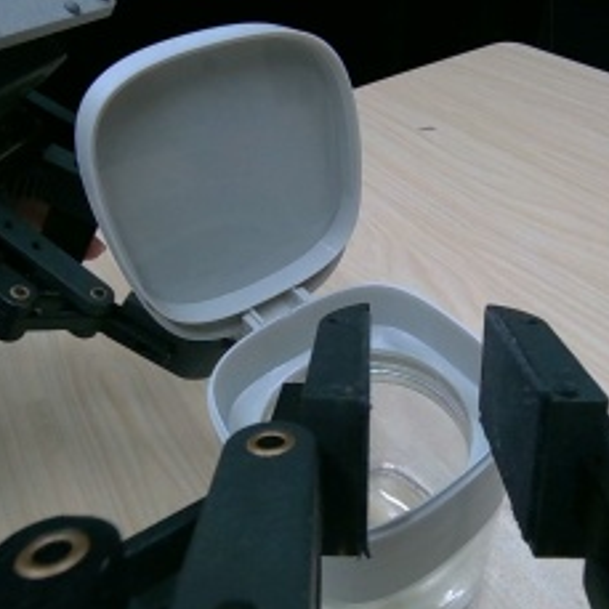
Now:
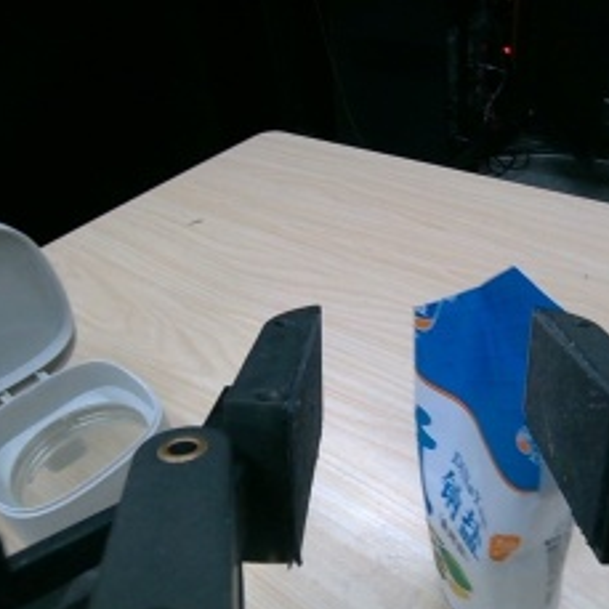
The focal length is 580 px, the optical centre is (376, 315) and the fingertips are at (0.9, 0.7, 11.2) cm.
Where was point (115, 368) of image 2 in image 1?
[416, 302]
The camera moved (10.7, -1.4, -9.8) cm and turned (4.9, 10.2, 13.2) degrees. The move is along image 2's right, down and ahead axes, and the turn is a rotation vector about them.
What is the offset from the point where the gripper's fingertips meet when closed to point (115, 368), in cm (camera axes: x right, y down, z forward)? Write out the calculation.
Same point in image 1: (416, 302)
Lens distortion: small
Corrected for the turn = (416, 302) rotated by (-4.9, -10.2, -13.2) degrees = (315, 354)
Parallax in x = 315 - 115 = 200 px
Pixels from centre = 315 - 376 = -61 px
Depth = (focal length · move right - pixels from centre · move ahead) / parallax = (580 · 10.7 - (-61) · (-9.8)) / 200 = (6206 - 597.8) / 200 = 5608.2 / 200 = 28.0 cm
Right of the camera = (x - centre x) · depth / focal length = (115 - 376) · 28.0 / 580 = -12.6 cm
Down from the camera = (y - centre y) · depth / focal length = (368 - 315) · 28.0 / 580 = 2.6 cm
Offset = (right, down, depth) - fingertips = (-12.6, 2.6, 28.0) - (0.9, 0.7, 11.2) = (-13.5, 1.9, 16.8) cm
Between the fingers? no
